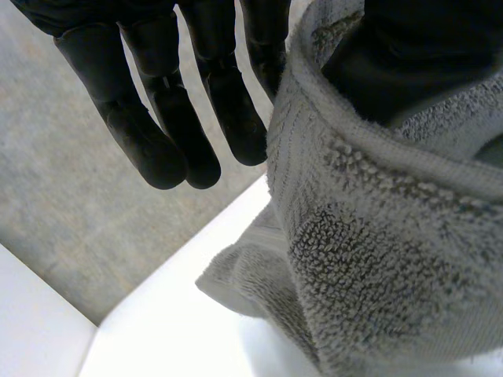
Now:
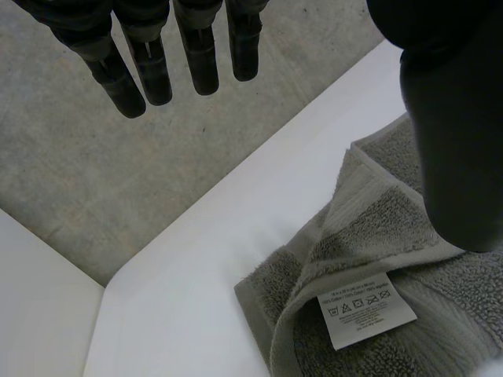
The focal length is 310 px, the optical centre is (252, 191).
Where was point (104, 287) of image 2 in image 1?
[97, 326]
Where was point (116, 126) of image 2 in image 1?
[117, 160]
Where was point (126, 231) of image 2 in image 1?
[124, 266]
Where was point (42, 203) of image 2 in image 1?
[40, 237]
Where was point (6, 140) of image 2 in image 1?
[11, 175]
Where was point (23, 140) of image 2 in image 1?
[27, 175]
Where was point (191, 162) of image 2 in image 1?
[190, 194]
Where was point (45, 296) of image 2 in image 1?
[32, 331]
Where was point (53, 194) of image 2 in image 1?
[53, 228]
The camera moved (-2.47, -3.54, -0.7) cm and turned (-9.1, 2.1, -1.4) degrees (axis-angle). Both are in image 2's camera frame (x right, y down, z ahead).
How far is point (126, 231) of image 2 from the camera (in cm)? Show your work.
Match in image 1: (124, 266)
Lens distortion: small
Corrected for the turn = (124, 266) rotated by (9.1, -2.1, 1.4) degrees = (113, 213)
Parallax in y = 213 - 231 = -18 px
Pixels from centre = 213 - 191 = 22 px
Depth = (focal length * move down - pixels from centre * move ahead) / parallax = (310 * (-3.54) - 22 * (-0.7)) / (-18) = (-1097.4 - (-15.4)) / (-18) = -1082 / (-18) = 60.1 cm
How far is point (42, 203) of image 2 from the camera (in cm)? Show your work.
Match in image 1: (40, 237)
Lens distortion: small
Corrected for the turn = (40, 237) rotated by (9.1, -2.1, 1.4) degrees = (25, 183)
Parallax in y = 183 - 203 = -20 px
Pixels from centre = 183 - 191 = -8 px
Depth = (focal length * move down - pixels from centre * move ahead) / parallax = (310 * (-3.54) - (-8) * (-0.7)) / (-20) = (-1097.4 - 5.6) / (-20) = -1103 / (-20) = 55.1 cm
